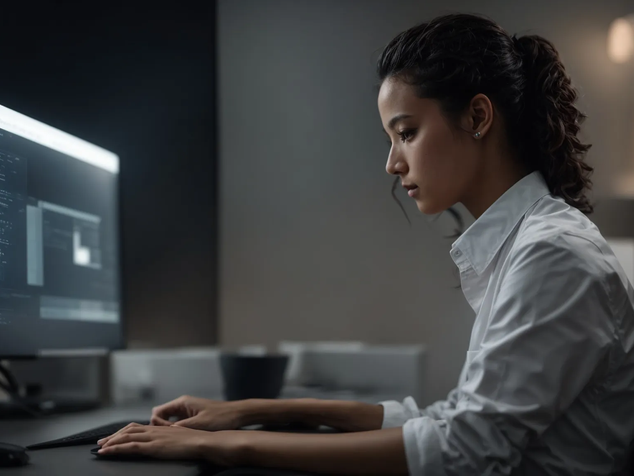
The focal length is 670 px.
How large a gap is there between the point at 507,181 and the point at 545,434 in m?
0.40

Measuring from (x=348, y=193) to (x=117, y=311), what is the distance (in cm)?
88

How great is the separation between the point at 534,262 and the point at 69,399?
1115mm

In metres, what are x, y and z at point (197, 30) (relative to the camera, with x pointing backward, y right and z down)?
(-2.09, -0.38, -0.65)

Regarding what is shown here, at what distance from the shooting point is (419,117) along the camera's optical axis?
1.02 m

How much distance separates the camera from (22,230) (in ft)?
3.69

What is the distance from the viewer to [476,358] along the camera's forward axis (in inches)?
31.9

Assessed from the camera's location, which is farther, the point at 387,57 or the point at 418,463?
the point at 387,57

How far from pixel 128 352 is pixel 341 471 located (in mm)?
1176

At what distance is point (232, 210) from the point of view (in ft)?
7.14

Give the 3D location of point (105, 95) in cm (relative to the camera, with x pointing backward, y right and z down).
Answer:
(-198, -63, -43)

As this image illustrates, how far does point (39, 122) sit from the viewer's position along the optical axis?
1.20m

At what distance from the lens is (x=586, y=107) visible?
2.05 m

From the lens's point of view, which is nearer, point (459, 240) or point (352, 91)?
point (459, 240)

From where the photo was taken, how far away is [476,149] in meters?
1.03

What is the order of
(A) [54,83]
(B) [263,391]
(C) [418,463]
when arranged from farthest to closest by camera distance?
(A) [54,83], (B) [263,391], (C) [418,463]

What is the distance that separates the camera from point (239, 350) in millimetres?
1902

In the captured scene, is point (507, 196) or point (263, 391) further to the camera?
point (263, 391)

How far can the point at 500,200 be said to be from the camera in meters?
1.01

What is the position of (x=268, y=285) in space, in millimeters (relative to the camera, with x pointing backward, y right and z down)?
(-2134, -156, 152)

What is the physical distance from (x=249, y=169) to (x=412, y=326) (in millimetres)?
724

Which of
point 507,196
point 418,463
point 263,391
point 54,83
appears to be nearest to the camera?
point 418,463

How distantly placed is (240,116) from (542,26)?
980mm
